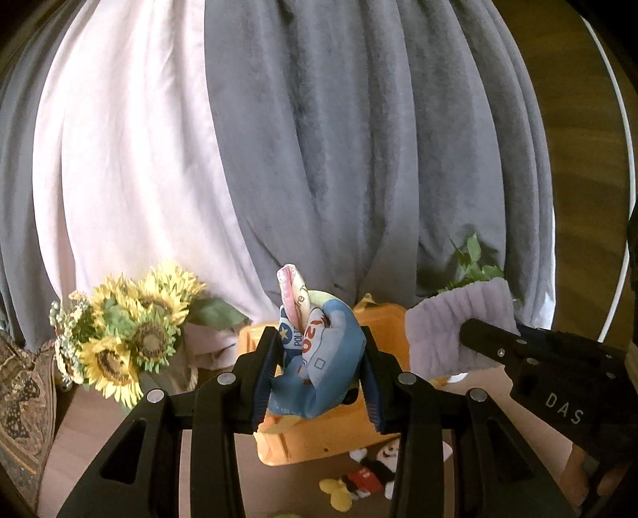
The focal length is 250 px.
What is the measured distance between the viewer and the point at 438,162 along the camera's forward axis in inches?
15.62

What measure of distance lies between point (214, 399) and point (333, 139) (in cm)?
38.7

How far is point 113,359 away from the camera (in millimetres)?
195

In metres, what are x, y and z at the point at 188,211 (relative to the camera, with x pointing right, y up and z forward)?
(-0.204, 0.095, 0.346)

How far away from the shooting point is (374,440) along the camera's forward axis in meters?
0.299

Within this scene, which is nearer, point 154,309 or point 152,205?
point 154,309

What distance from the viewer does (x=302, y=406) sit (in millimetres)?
86

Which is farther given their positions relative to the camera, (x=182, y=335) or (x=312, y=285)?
(x=312, y=285)

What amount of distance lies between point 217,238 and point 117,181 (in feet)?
0.731

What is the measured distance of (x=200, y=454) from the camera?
0.042m

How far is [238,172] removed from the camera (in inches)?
15.16

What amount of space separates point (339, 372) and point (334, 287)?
15.50 inches

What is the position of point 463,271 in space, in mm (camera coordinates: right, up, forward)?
(264, -1, 380)

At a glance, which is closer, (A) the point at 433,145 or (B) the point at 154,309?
(B) the point at 154,309

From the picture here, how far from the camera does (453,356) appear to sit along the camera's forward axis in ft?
0.413

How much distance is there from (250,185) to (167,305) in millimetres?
231

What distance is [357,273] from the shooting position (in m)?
0.481

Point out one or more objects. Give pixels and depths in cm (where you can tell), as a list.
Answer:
- blue printed cloth (323, 362): 8.6 cm
- patterned cushion (20, 399)
